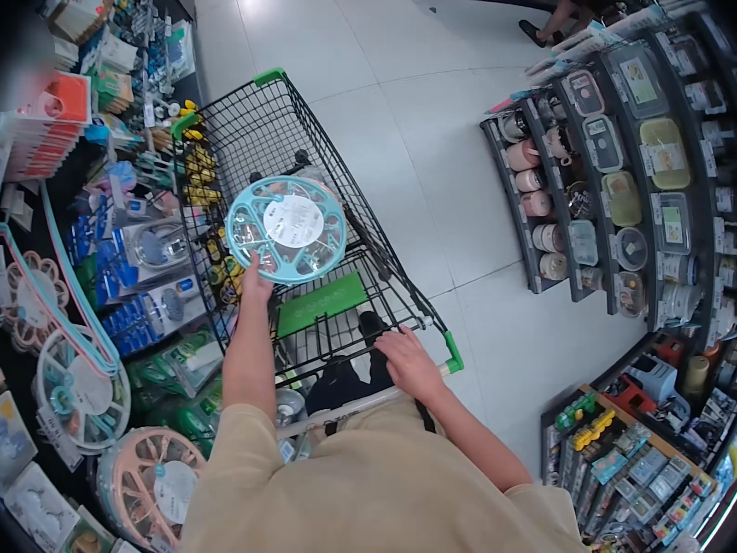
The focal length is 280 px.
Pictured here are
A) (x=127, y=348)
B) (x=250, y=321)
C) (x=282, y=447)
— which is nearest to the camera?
(x=250, y=321)

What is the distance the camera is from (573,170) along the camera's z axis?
3.437 ft

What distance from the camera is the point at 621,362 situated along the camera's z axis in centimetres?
181.5

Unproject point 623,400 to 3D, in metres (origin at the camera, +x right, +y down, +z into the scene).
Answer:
(2.045, 0.976, 1.389)

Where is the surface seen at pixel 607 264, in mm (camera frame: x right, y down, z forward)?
(962, -56, 840)

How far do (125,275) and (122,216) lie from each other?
28.0cm

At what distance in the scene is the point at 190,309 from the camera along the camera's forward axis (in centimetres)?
72.7

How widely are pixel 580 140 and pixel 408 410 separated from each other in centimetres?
110.2

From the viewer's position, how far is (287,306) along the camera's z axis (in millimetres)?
832

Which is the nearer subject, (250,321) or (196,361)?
(250,321)

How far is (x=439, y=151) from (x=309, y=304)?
108.3 centimetres

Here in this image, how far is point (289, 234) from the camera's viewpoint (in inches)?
29.12

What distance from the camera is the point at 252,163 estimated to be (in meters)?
0.884

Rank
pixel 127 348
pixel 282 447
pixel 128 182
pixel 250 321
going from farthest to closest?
1. pixel 282 447
2. pixel 128 182
3. pixel 127 348
4. pixel 250 321

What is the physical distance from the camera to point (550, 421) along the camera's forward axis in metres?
1.637

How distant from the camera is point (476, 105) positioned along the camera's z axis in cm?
131.3

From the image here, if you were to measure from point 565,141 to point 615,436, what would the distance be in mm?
1911

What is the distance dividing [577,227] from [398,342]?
3.474 feet

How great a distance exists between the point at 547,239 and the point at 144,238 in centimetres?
167.0

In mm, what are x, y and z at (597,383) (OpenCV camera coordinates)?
(2085, 961, 1803)

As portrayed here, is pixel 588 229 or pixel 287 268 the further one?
pixel 588 229

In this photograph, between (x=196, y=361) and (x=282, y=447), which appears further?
(x=282, y=447)

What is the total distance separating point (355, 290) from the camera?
76.2cm
